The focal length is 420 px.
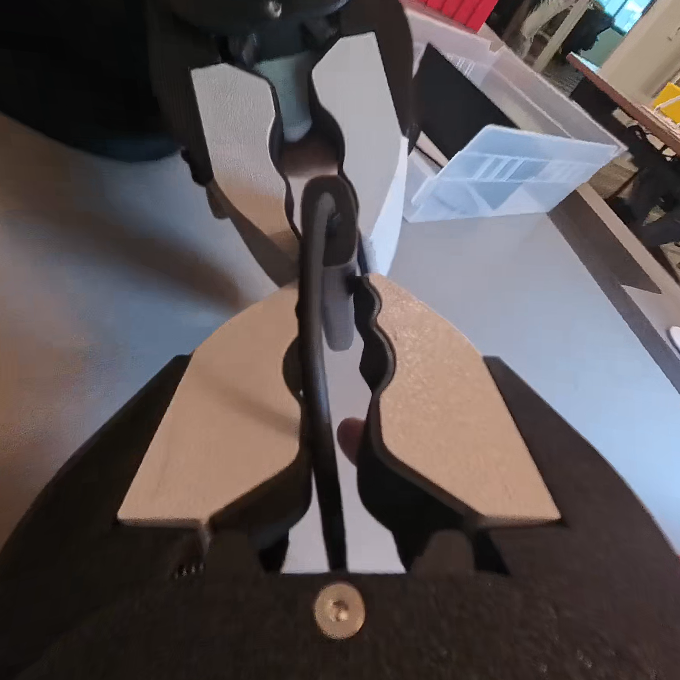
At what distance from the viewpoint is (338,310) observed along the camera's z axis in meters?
0.14

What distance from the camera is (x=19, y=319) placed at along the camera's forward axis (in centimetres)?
18.2

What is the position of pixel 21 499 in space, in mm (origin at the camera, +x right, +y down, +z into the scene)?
(-110, 53, 149)

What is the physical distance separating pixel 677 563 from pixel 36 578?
8.6cm

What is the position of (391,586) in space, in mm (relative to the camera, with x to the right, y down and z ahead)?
(6, 29, 54)

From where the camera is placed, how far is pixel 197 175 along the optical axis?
147 millimetres

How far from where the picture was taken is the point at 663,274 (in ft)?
1.86

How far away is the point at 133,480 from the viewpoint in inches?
2.75

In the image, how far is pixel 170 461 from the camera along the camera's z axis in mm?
73

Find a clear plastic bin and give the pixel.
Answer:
[507, 178]

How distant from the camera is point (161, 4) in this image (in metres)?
0.15

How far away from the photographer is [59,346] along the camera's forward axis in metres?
0.18

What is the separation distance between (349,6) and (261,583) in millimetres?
178

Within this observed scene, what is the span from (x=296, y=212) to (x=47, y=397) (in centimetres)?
19.2
